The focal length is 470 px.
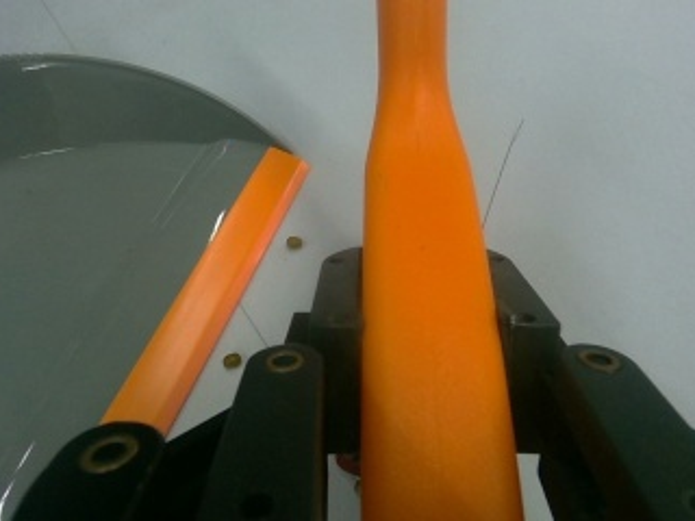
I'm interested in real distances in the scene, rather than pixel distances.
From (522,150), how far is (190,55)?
157 millimetres

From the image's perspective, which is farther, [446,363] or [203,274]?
[203,274]

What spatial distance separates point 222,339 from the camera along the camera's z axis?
0.15 metres

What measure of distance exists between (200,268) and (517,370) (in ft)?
0.36

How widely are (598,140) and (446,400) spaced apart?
5.90 inches

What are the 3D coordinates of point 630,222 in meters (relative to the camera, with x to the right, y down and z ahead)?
(0.098, -0.013, 0.157)

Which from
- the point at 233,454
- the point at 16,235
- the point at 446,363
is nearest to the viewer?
the point at 233,454

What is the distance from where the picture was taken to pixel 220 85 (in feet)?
0.69

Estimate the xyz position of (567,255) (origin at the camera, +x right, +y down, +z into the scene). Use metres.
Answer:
(0.073, -0.002, 0.153)

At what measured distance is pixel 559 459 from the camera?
2.75 inches

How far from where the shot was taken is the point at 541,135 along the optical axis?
0.593ft

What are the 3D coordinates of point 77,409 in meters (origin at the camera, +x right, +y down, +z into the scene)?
(-0.080, 0.044, 0.142)

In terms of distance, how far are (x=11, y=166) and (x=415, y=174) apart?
17.7cm

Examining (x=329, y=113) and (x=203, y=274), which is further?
(x=329, y=113)

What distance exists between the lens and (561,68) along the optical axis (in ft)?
0.66

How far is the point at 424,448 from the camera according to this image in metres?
0.07

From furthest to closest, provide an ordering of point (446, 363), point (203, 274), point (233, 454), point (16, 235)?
point (16, 235) > point (203, 274) > point (446, 363) > point (233, 454)

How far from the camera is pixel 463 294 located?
83 mm

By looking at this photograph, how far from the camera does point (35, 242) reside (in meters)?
0.17

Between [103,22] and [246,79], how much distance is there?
0.299 feet

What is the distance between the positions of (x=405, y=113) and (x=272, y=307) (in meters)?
0.08

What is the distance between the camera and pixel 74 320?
15.7 centimetres

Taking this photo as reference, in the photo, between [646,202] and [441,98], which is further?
[646,202]
